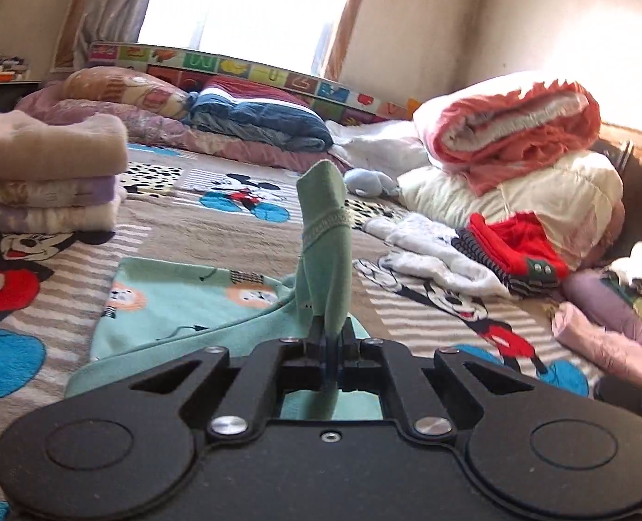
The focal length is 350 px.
**Of the point at x=329, y=63 and the point at x=553, y=280, which has the smaller depth?**
the point at x=553, y=280

**Tell me how far it is between the point at x=553, y=280 and the point at x=138, y=121.**
132.2 cm

**I need to know which is nearer the camera, the point at x=138, y=121 or the point at x=419, y=1.**
the point at x=138, y=121

**Is the distance from the camera to the point at x=565, y=159 greater than the distance to the point at x=501, y=53? Reply YES or NO.**
NO

**how far is the point at x=565, y=159 from the point at x=419, y=1 in real life**
140.6 cm

**distance camera the point at x=553, y=76**
71.9 cm

